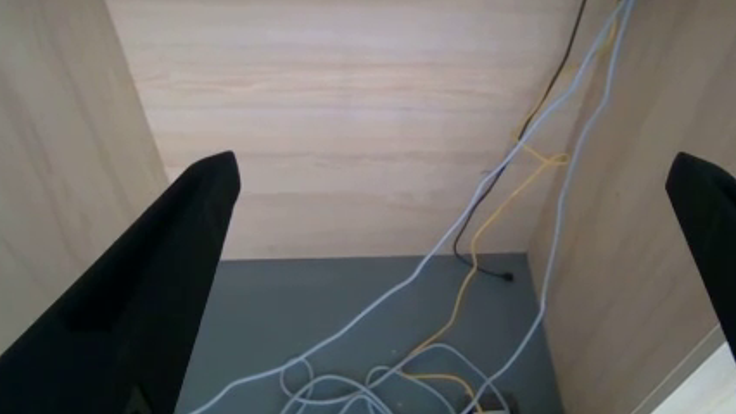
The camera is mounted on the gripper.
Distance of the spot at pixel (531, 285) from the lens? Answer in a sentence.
The distance between the lens and the spot at pixel (531, 285) is 120.1 centimetres.
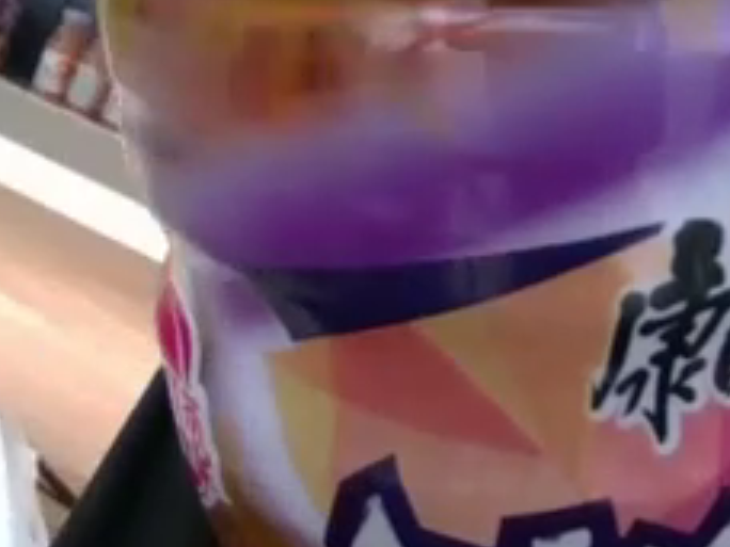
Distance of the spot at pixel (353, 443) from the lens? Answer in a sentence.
The distance between the lens and the spot at pixel (353, 443) is 7.0 centimetres.
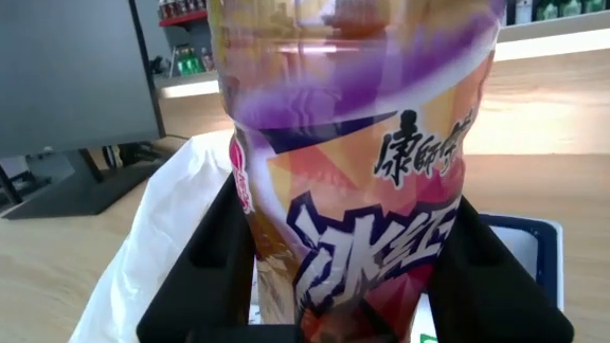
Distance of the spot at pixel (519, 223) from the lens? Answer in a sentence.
The distance between the lens and the spot at pixel (519, 223) is 26.4 centimetres.
